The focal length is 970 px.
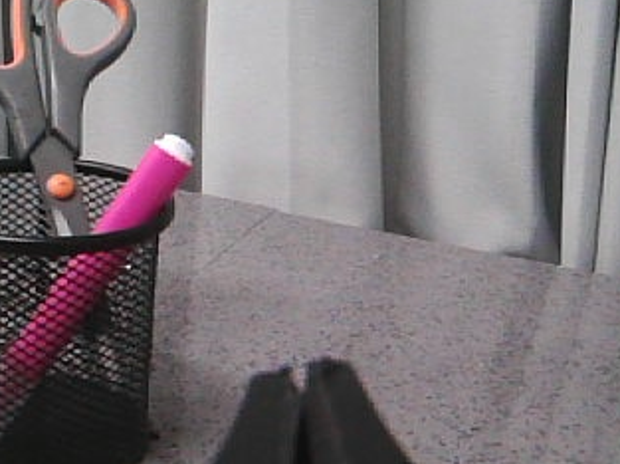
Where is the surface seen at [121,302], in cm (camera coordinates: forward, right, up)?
(33.0, -6.4, -2.4)

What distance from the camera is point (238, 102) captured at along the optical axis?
25.77 inches

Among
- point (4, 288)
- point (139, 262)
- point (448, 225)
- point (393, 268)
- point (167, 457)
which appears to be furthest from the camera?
point (448, 225)

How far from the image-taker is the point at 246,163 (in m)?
0.666

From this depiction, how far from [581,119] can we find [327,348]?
230 millimetres

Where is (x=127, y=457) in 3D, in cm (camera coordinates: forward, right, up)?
(35.7, -6.6, -8.1)

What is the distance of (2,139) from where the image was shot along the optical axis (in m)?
0.728

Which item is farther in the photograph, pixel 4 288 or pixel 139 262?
pixel 139 262

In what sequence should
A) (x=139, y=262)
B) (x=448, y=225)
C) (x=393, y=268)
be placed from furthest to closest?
(x=448, y=225)
(x=393, y=268)
(x=139, y=262)

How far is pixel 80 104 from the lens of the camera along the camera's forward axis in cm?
39.1

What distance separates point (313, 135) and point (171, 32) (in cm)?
13.0

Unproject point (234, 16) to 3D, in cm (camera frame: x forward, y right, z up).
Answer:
(63.6, -5.0, 14.3)

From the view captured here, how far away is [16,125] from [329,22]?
11.18 inches

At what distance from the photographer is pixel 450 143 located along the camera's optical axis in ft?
2.158

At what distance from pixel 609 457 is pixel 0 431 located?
0.770 feet

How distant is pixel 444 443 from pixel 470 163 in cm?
29.7

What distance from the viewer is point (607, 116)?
0.585m

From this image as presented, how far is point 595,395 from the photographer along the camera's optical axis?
44.6 centimetres

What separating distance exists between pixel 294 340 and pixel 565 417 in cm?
13.0

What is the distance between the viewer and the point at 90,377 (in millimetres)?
332

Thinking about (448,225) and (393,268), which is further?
(448,225)

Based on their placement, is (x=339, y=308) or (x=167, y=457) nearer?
(x=167, y=457)

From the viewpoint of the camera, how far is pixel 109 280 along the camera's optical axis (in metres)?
0.321
